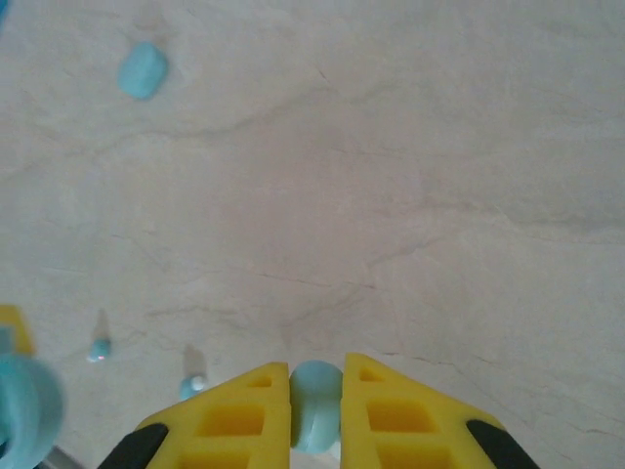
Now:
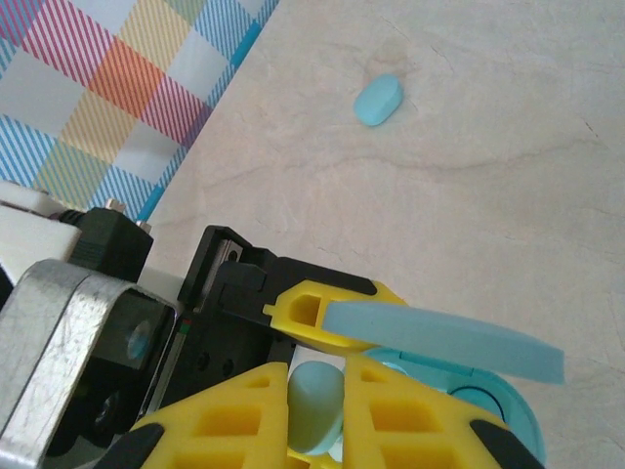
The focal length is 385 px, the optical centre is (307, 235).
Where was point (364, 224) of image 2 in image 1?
[152, 201]
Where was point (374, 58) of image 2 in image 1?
[135, 24]
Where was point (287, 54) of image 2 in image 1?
[44, 26]
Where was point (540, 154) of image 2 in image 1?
[289, 106]
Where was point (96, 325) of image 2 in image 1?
out of view
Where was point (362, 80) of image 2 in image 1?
[127, 50]
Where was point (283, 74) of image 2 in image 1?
[45, 51]
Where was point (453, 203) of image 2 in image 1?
[226, 165]
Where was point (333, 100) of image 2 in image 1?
[102, 75]
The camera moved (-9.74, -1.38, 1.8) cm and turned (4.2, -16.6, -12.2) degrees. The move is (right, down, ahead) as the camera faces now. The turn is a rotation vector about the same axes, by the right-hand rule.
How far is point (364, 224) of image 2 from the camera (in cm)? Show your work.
In image 1: (152, 201)
Lens distortion: small
With the camera's turn undone = (152, 201) rotated by (-4.2, 16.6, 12.2) degrees = (278, 212)
Parallax in x = 278 − 364 = -86 px
Pixels from centre = 278 − 307 = -29 px
Depth = (focal length × move right − pixels from centre × move ahead) / parallax = (385 × (-9.74) − (-29) × 1.8) / (-86) = (-3749.9 − (-52.2)) / (-86) = -3697.7 / (-86) = 43.0 cm
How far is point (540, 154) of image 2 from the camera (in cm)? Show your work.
In image 1: (289, 106)
Lens distortion: small
With the camera's turn undone = (289, 106) rotated by (-4.2, 16.6, 12.2) degrees = (426, 143)
Parallax in x = 426 − 540 = -114 px
Pixels from centre = 426 − 307 = 119 px
Depth = (focal length × move right − pixels from centre × move ahead) / parallax = (385 × (-9.74) − 119 × 1.8) / (-114) = (-3749.9 − 214.2) / (-114) = -3964.1 / (-114) = 34.8 cm
